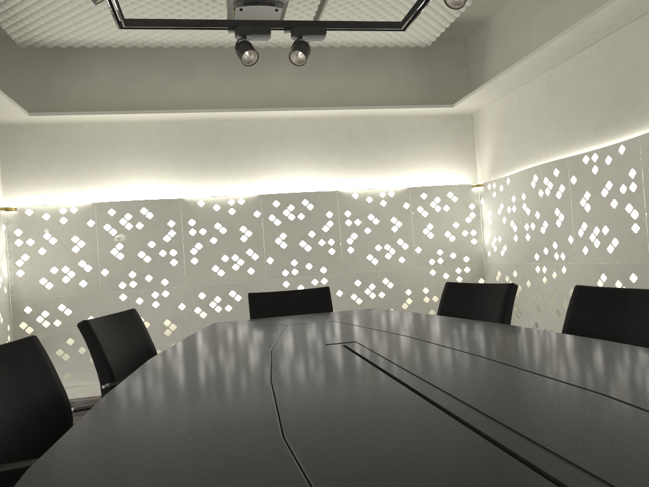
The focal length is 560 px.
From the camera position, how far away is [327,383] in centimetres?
113

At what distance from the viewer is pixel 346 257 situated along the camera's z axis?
14.4 feet

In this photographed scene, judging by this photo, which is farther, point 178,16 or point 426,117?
point 426,117

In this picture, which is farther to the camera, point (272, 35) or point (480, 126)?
point (480, 126)

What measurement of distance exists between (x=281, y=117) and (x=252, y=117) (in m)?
0.23

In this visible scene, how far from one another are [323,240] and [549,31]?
83.5 inches

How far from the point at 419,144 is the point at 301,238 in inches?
51.1

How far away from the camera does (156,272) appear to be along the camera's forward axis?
412cm

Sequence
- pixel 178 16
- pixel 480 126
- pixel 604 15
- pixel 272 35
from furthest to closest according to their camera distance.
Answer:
pixel 480 126, pixel 272 35, pixel 178 16, pixel 604 15

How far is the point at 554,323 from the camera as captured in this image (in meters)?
3.68

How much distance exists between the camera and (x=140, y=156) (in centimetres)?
425

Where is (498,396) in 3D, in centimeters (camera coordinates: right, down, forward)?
(29, 26, 95)

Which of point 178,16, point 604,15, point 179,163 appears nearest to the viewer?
point 604,15

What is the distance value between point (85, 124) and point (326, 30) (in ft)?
7.30

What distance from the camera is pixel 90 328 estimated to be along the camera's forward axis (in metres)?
1.86

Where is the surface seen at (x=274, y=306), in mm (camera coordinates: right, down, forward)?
(-249, 312, 2777)

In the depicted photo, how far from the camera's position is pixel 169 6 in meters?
3.44

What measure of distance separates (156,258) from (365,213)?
1621mm

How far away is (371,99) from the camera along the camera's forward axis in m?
4.61

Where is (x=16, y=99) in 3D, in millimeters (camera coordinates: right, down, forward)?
(-2249, -1052, 4100)

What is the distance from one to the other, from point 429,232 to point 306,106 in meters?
1.41

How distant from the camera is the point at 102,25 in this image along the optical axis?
362cm
